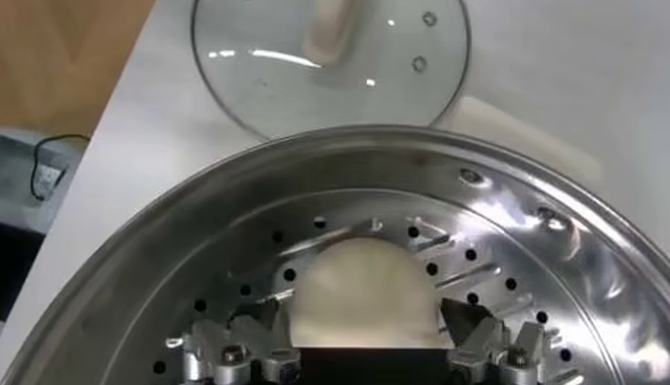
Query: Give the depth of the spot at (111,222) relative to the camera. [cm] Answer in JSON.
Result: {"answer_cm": 39.2}
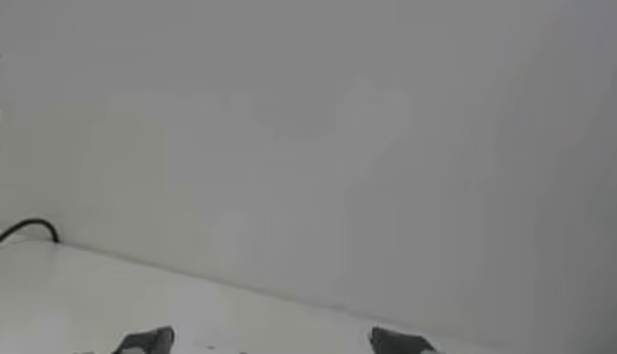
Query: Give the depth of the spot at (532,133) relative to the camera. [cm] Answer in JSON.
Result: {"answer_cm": 53.0}
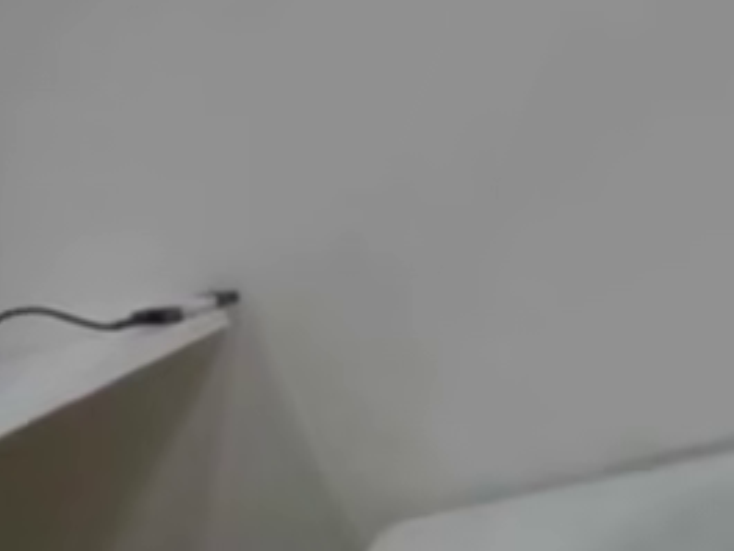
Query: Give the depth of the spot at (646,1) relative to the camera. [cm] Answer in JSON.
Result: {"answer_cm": 66.7}
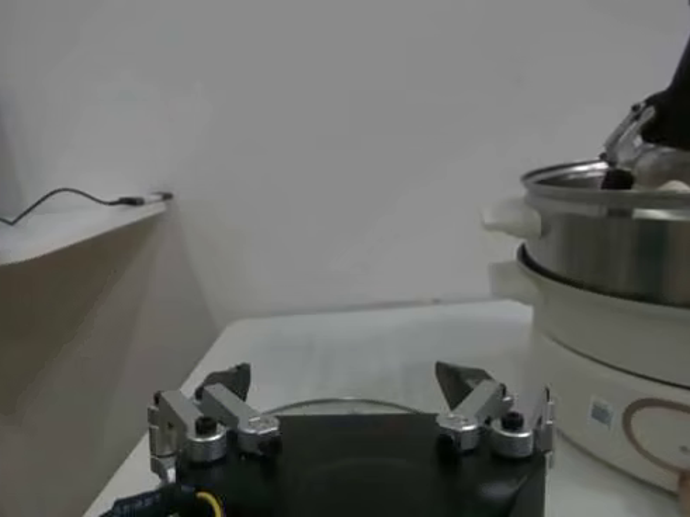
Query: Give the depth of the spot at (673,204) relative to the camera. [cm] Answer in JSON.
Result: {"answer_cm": 28.8}
